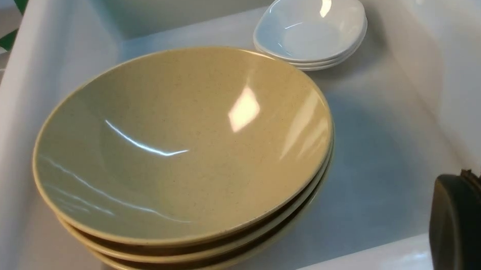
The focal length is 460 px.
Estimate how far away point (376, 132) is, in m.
0.475
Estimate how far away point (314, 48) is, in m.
0.556
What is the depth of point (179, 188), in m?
0.408
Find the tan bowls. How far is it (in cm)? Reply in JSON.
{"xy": [183, 143], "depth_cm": 43.7}
